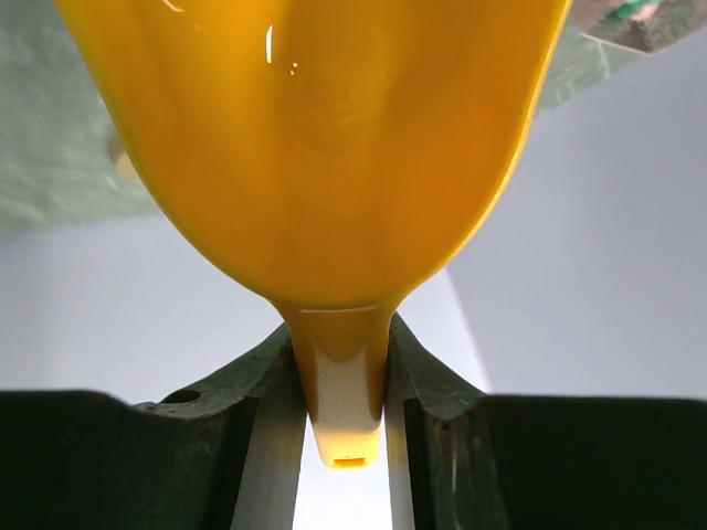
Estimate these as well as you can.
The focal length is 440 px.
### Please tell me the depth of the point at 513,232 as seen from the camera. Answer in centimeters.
Estimated at 73.8 cm.

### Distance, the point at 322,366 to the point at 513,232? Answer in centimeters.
Somewhere around 69.0 cm.

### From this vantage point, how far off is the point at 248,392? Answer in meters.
The depth is 0.076 m.

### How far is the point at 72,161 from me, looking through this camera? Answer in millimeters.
312 mm, roughly.

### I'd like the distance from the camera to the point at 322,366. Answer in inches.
Depth: 4.2 in.

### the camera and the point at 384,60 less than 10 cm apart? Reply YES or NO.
YES

